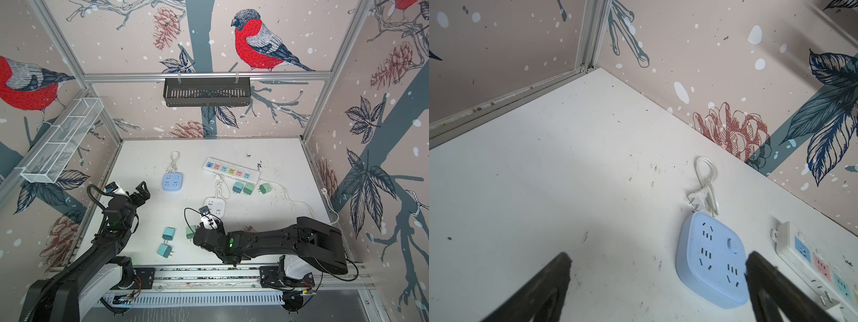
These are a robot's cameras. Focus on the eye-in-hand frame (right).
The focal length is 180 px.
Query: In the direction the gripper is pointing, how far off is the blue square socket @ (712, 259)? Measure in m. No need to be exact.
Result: The blue square socket @ (712, 259) is 0.09 metres ahead.
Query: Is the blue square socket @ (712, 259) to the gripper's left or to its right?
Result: Right.
